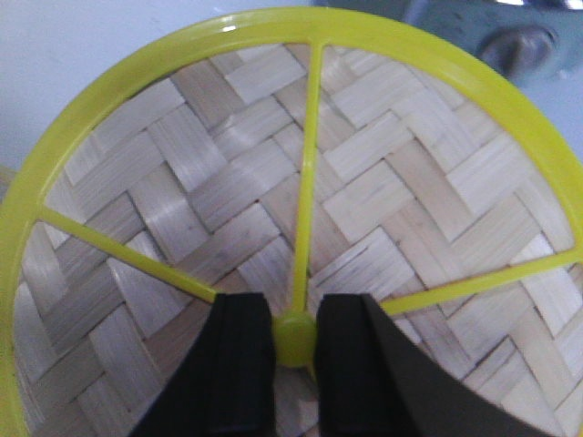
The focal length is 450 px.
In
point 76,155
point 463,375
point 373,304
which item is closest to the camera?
point 373,304

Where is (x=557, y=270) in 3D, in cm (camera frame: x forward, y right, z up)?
(13.8, 8.2, -1.9)

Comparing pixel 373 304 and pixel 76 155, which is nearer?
pixel 373 304

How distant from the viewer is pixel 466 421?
69mm

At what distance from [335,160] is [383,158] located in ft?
0.05

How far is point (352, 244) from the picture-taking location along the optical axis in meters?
0.14

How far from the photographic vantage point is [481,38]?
0.26 m

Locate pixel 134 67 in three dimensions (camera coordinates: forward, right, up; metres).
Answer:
(0.153, -0.052, 0.048)

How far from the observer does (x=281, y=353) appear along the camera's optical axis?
116 mm

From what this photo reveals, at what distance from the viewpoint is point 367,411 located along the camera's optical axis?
0.08m

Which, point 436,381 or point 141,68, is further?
point 141,68

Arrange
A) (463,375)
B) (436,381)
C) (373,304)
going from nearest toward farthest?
(436,381) → (373,304) → (463,375)

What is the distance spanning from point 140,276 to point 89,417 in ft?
0.13

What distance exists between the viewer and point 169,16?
36.3 cm

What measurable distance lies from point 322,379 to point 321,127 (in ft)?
0.27

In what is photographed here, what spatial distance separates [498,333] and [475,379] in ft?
0.05

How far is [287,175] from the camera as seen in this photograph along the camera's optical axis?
142 mm

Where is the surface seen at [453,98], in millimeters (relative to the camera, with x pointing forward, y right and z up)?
(154, 56, 37)

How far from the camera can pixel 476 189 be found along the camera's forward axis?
0.14 meters

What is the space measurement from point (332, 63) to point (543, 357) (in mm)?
113

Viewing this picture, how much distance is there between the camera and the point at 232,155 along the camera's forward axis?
14.4cm

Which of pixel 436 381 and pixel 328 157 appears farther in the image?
pixel 328 157

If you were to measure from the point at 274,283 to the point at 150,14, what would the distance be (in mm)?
311
